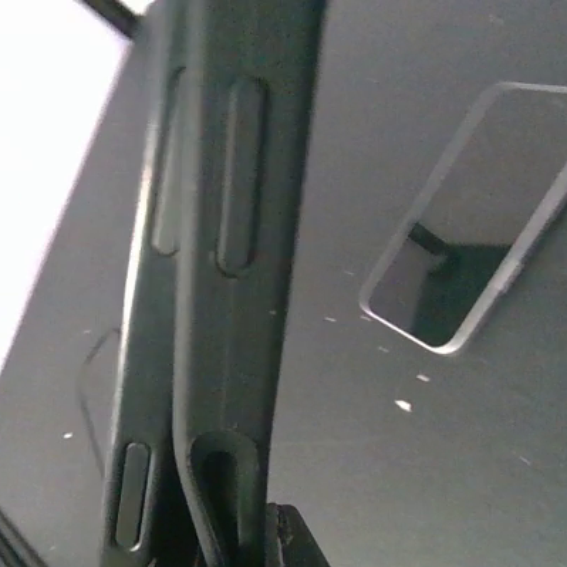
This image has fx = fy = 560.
The length of the phone is about 15 centimetres.
The distance between the camera and the phone comes out to 29 centimetres.
